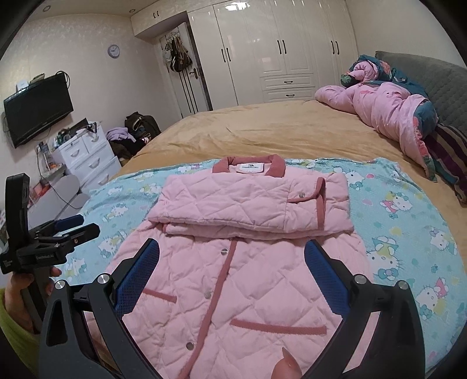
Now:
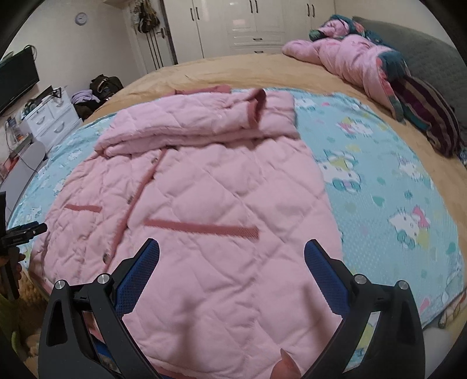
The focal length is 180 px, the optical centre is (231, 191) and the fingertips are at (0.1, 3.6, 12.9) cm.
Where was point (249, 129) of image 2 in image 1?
[316, 230]
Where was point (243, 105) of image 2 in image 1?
[311, 205]
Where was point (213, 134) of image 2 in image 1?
[283, 233]
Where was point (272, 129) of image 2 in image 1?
[335, 228]
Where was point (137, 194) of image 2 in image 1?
[216, 290]
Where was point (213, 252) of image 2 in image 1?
[295, 347]
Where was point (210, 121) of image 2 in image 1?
[281, 221]
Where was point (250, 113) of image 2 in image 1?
[319, 216]
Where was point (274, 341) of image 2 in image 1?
out of view
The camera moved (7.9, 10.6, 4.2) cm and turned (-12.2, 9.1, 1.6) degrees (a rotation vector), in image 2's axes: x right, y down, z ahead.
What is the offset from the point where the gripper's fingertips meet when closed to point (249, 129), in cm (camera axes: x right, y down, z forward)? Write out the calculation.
In image 1: (316, 230)
Lens distortion: too large to triangulate
Depth by eye ≈ 28.9 cm
Right of the camera ≈ 3.0 cm
Down from the camera ≈ -10.5 cm
Offset = (right, down, depth) − fingertips = (3.0, -10.5, 28.9) − (0.1, 3.6, 12.9) = (2.9, -14.1, 16.0) cm
Between the fingers? no
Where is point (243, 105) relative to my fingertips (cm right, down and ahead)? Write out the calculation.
In image 1: (311, 205)
Lens distortion: too large to triangulate
Depth by eye ≈ 28.4 cm
Right of the camera ≈ 2.1 cm
Down from the camera ≈ -14.9 cm
Offset = (right, down, depth) − fingertips = (2.1, -14.9, 28.4) − (0.1, 3.6, 12.9) = (2.0, -18.5, 15.5) cm
Between the fingers? no
